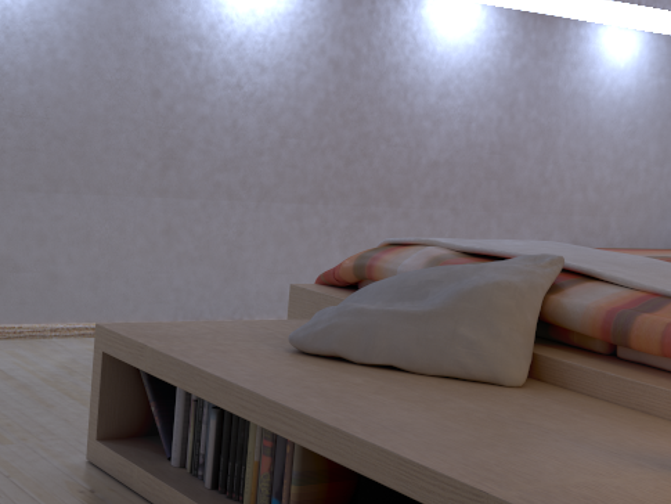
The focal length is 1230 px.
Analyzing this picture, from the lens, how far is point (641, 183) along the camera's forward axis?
560 cm

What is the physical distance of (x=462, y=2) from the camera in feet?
15.9

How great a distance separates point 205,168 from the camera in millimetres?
4282

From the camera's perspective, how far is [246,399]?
2127mm

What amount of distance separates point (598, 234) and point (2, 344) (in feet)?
9.11

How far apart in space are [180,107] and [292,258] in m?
0.73

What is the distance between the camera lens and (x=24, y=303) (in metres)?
3.96

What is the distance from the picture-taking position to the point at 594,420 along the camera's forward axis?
214 centimetres

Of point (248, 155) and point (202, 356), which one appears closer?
point (202, 356)

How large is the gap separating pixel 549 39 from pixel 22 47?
2.31m

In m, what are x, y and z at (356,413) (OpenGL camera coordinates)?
(0.03, -0.27, -2.02)

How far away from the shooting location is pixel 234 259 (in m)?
4.40

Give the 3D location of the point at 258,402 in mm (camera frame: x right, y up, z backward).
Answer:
(-133, -257, -2099)

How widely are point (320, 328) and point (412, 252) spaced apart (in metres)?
0.58

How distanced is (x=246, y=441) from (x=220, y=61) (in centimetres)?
224

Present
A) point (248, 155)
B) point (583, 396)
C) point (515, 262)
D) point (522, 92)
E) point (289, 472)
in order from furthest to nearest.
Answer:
point (522, 92)
point (248, 155)
point (515, 262)
point (583, 396)
point (289, 472)

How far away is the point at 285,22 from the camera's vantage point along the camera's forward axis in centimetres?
440

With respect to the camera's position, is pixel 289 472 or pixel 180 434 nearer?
pixel 289 472

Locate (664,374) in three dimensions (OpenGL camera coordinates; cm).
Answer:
(62, -23, -235)

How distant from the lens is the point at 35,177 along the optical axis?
3.92m

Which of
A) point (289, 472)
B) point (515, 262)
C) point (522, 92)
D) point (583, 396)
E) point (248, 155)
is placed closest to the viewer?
point (289, 472)

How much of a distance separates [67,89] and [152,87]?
312 mm
